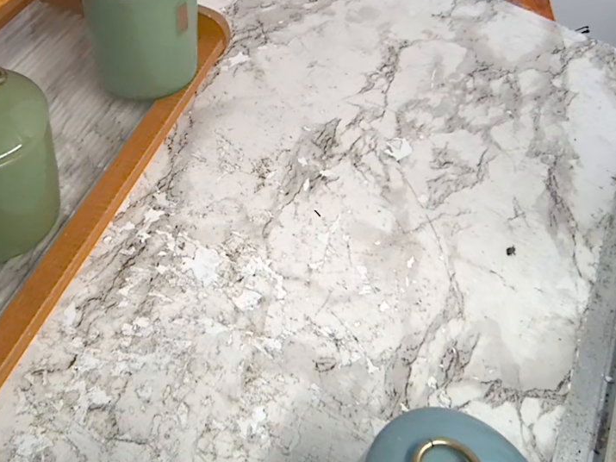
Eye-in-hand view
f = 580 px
Relative to the camera, is the point at (x=536, y=103) nearer than the point at (x=413, y=365)?
[a] No [b] Yes
[a]
What distance is the point at (x=221, y=364) from the camera at?
[a] 32.6 centimeters [b] 17.1 centimeters
[a]
Range to the point at (x=181, y=173)?
[a] 40.0 centimeters [b] 20.6 centimeters
[a]
